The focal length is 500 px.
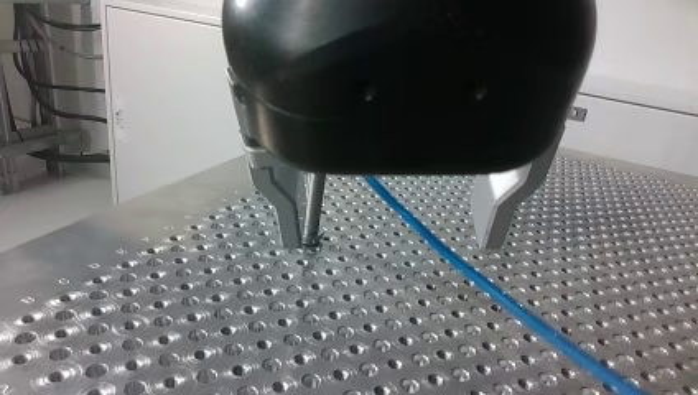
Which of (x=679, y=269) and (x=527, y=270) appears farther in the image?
(x=679, y=269)

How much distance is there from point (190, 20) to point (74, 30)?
0.66 metres

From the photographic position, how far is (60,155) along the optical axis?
1.89 metres

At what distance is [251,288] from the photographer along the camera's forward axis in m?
0.28

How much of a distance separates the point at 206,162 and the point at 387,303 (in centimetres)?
133.9

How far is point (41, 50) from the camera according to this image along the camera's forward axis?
68.87 inches

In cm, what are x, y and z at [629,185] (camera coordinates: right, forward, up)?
(32.0, 58.5, 3.3)

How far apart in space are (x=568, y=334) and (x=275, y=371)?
16.7cm

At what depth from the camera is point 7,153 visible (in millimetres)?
1700

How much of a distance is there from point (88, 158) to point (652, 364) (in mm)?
2041

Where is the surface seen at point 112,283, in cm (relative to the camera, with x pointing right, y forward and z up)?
(-12.8, 26.6, -3.8)

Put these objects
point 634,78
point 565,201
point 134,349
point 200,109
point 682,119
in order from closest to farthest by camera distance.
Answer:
point 134,349 → point 565,201 → point 682,119 → point 634,78 → point 200,109

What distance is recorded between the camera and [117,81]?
1534mm

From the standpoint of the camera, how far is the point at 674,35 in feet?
3.94

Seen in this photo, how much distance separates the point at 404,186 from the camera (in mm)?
468

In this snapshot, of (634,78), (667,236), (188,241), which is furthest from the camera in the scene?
(634,78)

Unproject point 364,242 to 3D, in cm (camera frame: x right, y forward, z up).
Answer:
(0.7, 35.2, -2.1)

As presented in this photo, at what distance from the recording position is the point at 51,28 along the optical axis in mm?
1748

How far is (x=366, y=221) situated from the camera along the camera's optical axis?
38.6cm

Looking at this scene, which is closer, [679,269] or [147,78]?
[679,269]

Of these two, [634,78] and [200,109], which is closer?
[634,78]

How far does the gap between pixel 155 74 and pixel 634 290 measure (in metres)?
1.45
